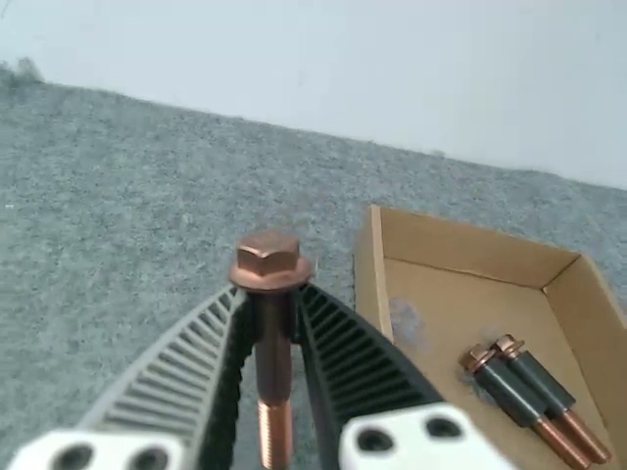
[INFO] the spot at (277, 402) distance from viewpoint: 0.132 m
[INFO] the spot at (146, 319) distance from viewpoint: 0.212 m
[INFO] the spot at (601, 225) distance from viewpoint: 0.363 m
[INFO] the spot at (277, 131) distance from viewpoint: 0.339 m
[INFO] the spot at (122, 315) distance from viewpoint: 0.212 m
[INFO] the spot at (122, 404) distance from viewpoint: 0.080 m
